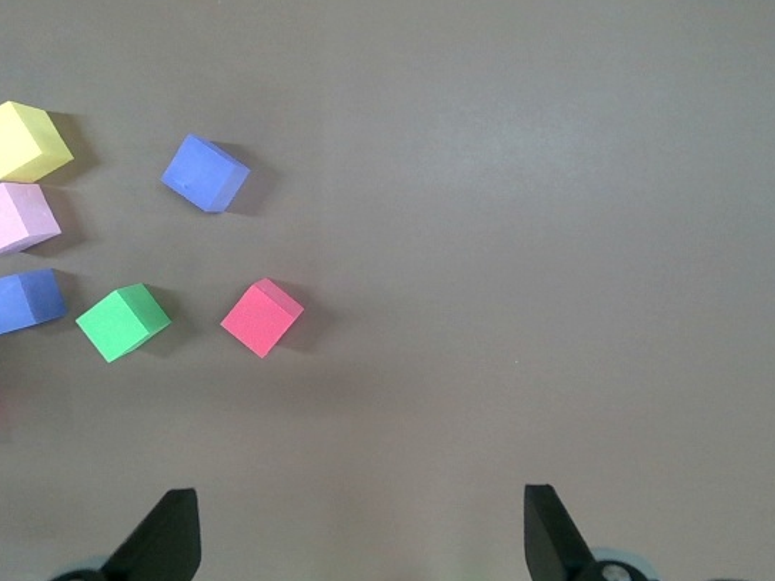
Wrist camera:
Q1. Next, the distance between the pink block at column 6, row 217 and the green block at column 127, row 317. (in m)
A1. 0.168 m

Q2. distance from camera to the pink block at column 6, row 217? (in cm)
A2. 59.5 cm

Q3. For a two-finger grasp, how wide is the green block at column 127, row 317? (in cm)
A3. 8.0 cm

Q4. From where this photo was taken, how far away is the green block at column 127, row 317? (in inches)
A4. 24.0 in

